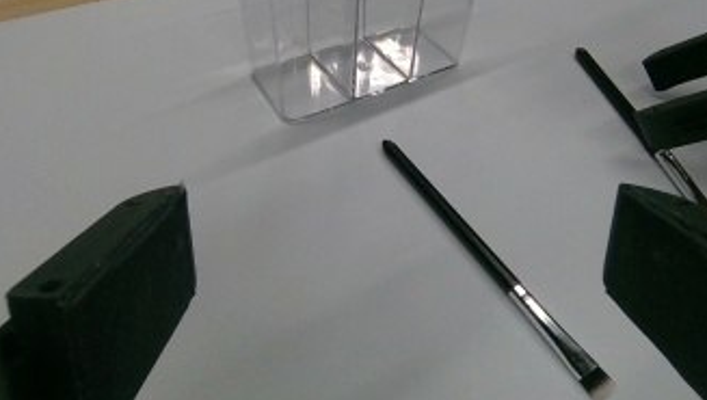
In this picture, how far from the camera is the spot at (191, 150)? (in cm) About 25.0 centimeters.
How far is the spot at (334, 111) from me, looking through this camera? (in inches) About 10.8 inches.
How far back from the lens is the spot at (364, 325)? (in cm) About 19.1 centimeters.
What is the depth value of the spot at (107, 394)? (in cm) About 6.7 centimeters.
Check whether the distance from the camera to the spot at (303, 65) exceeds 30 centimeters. No.
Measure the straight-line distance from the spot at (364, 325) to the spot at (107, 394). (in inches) About 5.2 inches.
